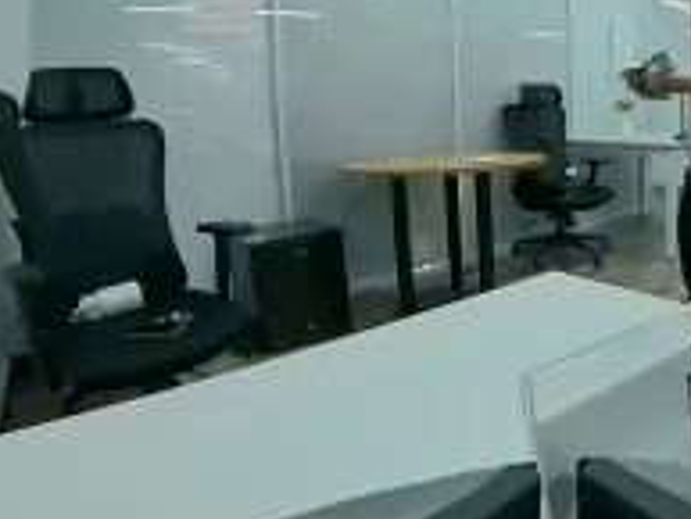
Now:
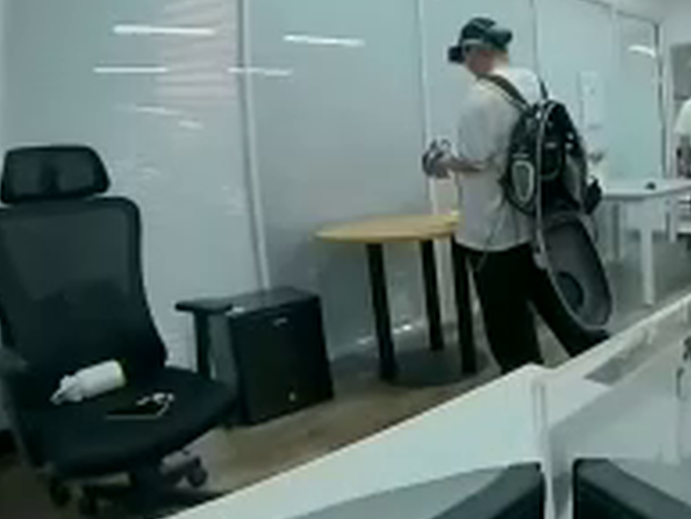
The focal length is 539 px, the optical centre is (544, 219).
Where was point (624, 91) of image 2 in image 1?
[657, 42]
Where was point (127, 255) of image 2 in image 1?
[149, 178]
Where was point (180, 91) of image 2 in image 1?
[208, 30]
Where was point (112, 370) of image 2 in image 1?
[131, 290]
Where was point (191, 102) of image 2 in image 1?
[219, 42]
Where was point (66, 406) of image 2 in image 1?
[83, 324]
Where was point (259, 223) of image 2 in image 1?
[284, 164]
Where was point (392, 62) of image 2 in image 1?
[421, 5]
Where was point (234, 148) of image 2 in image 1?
[261, 80]
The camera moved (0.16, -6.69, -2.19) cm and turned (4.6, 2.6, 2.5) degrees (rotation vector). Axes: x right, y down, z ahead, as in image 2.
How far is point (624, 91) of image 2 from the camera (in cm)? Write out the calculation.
In image 1: (657, 42)
Lens distortion: small
Without the rotation = (657, 42) rotated by (-4.6, -2.6, -2.5) degrees = (623, 86)
Parallax in y = 86 - 91 = -5 px, too small to triangulate
Depth by eye ≈ 454.6 cm
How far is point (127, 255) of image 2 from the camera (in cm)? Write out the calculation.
In image 1: (149, 178)
Lens distortion: too large to triangulate
Depth by eye ≈ 141.8 cm
